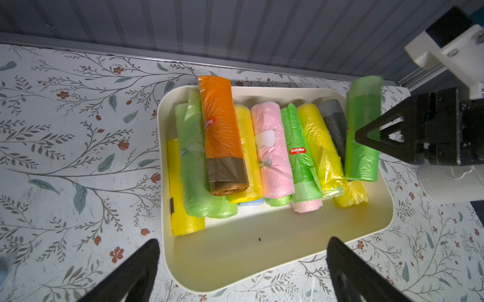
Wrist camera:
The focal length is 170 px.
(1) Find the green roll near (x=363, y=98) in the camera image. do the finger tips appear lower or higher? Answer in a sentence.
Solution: The finger tips are lower in the camera image.
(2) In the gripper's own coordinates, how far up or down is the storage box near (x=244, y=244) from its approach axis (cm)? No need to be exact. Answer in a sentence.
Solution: In the gripper's frame, the vertical correction needed to align with the storage box near (x=244, y=244) is 16 centimeters down.
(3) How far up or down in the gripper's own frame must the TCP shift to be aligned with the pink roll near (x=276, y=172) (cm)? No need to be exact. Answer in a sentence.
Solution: The up/down offset of the pink roll near (x=276, y=172) from the tool axis, in the end effector's frame, is 4 centimeters down.
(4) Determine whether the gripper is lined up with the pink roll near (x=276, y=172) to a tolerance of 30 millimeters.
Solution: No
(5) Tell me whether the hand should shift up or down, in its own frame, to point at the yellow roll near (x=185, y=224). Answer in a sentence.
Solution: In the end effector's frame, the vertical direction toward the yellow roll near (x=185, y=224) is down.
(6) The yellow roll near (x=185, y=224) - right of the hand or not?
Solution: No
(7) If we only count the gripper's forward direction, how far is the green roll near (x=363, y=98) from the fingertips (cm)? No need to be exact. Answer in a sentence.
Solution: Only counting the approach direction, the green roll near (x=363, y=98) is forward of the fingertip plane by 19 centimeters.
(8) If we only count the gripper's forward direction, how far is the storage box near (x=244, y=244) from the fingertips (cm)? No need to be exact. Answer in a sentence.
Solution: Along the gripper's pointing direction, the storage box near (x=244, y=244) lies ahead of the fingertips by 12 centimeters.
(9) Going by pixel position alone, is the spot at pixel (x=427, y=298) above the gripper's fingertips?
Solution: No.
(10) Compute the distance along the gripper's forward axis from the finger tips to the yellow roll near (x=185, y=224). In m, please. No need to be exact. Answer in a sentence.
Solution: Depth-wise, along the approach, the yellow roll near (x=185, y=224) lies in front of the fingers by 0.09 meters.
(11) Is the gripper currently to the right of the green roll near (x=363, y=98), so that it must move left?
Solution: No
